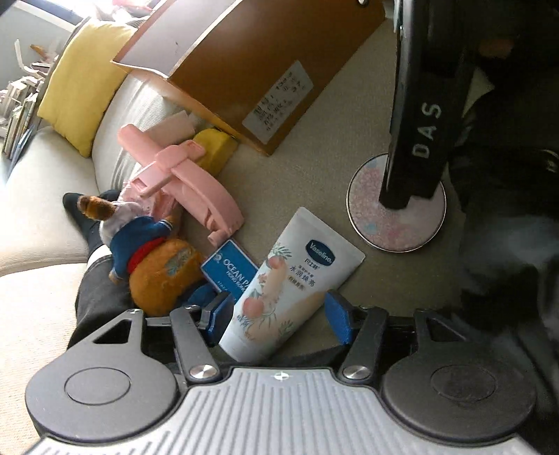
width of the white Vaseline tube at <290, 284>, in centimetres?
Maybe 4.8 cm.
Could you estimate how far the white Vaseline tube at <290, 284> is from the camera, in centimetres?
Roughly 16.9 cm from the viewpoint.
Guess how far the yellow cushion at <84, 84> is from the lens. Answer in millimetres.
It's 525 mm away.
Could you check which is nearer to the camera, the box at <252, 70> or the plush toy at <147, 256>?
Should be the box.
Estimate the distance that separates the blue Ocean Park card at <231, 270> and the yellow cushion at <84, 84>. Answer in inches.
Around 32.8 in.
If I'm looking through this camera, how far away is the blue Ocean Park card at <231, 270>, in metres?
Approximately 0.197 m.
